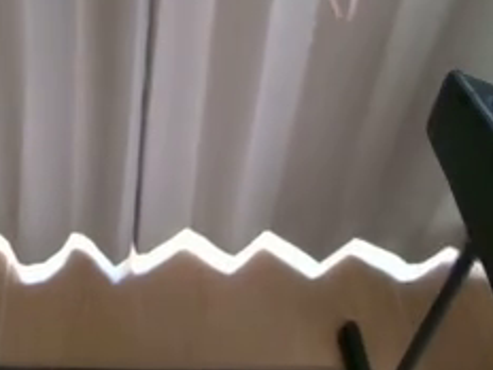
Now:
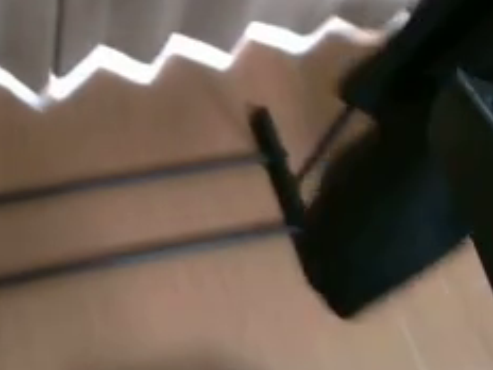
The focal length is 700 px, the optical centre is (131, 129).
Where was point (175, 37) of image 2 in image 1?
[265, 233]
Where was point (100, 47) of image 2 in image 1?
[185, 230]
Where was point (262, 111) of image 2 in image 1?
[350, 325]
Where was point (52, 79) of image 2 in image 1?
[132, 254]
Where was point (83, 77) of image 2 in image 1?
[165, 257]
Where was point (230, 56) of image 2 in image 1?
[322, 266]
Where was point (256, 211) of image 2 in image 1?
out of view
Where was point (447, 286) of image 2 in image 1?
out of view
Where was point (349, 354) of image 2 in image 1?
out of view
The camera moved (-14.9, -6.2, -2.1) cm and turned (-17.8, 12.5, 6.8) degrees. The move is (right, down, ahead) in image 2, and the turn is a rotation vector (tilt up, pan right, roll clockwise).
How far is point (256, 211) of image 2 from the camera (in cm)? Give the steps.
Match in image 1: out of view, so can't triangulate
Estimated depth ≈ 145.3 cm
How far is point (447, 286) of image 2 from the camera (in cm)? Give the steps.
Match in image 1: out of view, so can't triangulate
Estimated depth ≈ 141.9 cm
